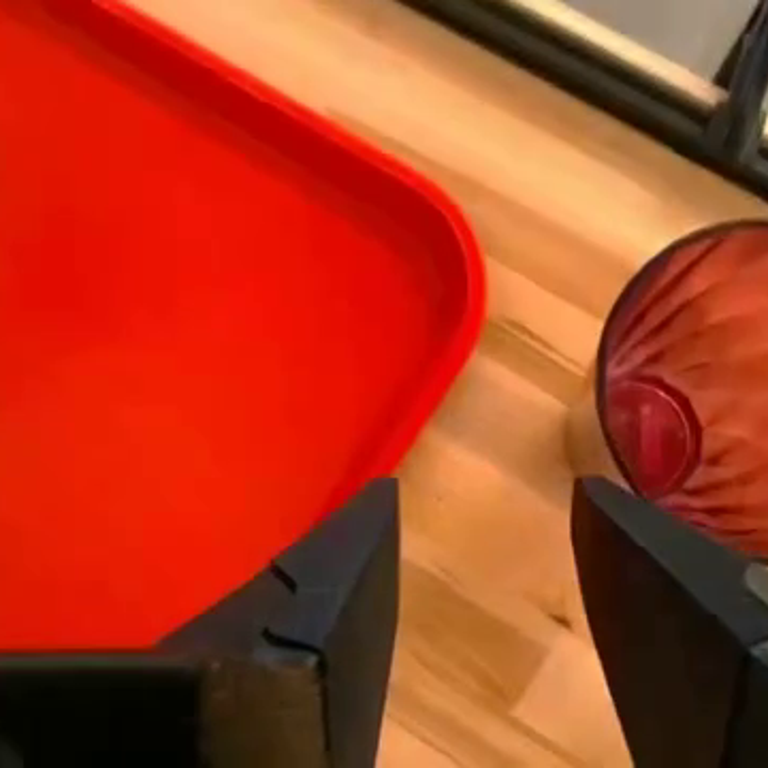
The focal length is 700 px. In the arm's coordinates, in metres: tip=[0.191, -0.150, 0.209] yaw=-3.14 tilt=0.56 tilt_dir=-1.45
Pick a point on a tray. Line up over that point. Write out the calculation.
Tray: pixel (109, 297)
Spot straight below the gripper: (488, 516)
Gap right in the picture ≈ -0.189 m
Gap up in the picture ≈ 0.108 m
Picture right, in the arm's axes = (cos(yaw), sin(yaw)) = (cos(-3.14), sin(-3.14)) = (-1.000, -0.002)
Picture up, in the arm's axes = (-sin(yaw), cos(yaw)) = (0.002, -1.000)
Move = gap right * picture right + gap up * picture up = -0.189 * (-1.000, -0.002) + 0.108 * (0.002, -1.000) = (0.189, -0.108) m
New position = tip + move = (0.191, -0.150) + (0.189, -0.108) = (0.380, -0.258) m
Distance to move = sqrt(0.189^2 + (-0.108)^2) = 0.218 m
Already lined up (within 0.02 m)? 0.218 >= 0.02, so no
